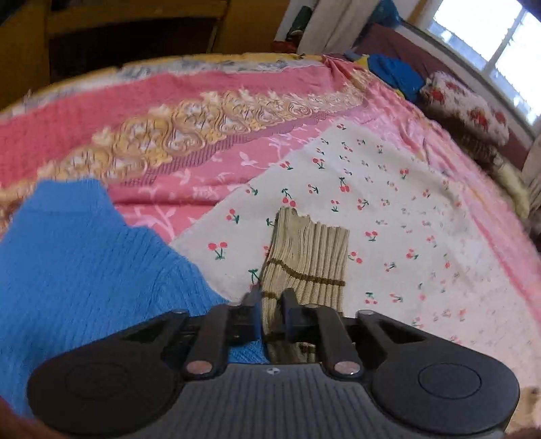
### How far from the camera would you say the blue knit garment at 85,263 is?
10.2 cm.

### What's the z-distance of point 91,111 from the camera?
20.4 cm.

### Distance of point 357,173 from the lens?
28.5 cm.

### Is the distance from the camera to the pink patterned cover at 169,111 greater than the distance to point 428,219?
Nope.

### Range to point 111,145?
18.7 cm.

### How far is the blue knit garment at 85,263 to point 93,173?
10.7 cm.

